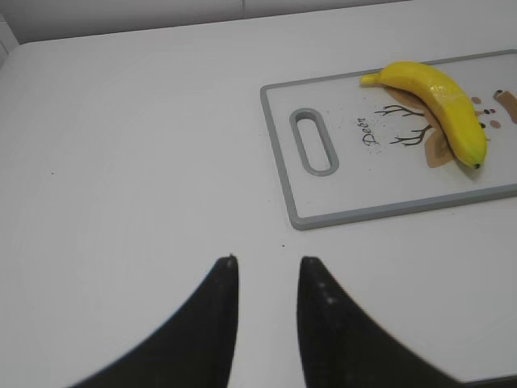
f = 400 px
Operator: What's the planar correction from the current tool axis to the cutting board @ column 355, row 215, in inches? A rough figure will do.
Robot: 4 in to the right, then 4 in down
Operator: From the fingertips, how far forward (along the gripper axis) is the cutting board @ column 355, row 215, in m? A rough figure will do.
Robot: 0.26 m
